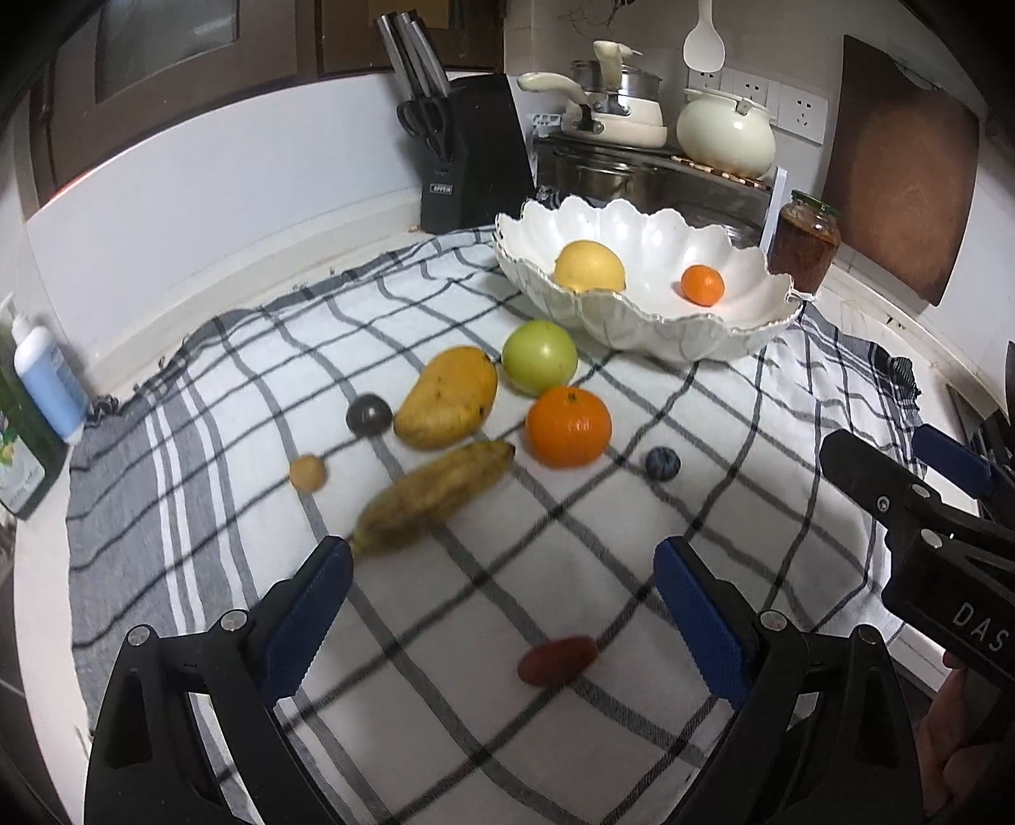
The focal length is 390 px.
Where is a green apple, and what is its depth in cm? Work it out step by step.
Pixel: (540, 357)
Edge pixels: (503, 372), (574, 342)
Size in pixels = √((574 − 503)² + (372 − 342)²) = 77 px
Real size ≈ 4.9 cm
Depth = focal length × real size ÷ size in pixels = 390 × 4.9 ÷ 77 = 24.8 cm
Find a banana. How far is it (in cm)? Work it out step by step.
Pixel: (432, 497)
Edge pixels: (415, 468), (445, 520)
Size in pixels = √((445 − 415)² + (520 − 468)²) = 60 px
Real size ≈ 2.9 cm
Depth = focal length × real size ÷ size in pixels = 390 × 2.9 ÷ 60 = 18.9 cm
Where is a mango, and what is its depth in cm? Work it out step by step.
Pixel: (448, 398)
Edge pixels: (417, 380), (483, 422)
Size in pixels = √((483 − 417)² + (422 − 380)²) = 78 px
Real size ≈ 4.6 cm
Depth = focal length × real size ÷ size in pixels = 390 × 4.6 ÷ 78 = 23.0 cm
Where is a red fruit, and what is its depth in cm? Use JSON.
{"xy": [557, 660], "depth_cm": 13.3}
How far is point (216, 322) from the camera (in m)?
0.318
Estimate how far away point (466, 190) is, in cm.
41.9
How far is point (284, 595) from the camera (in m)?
0.073
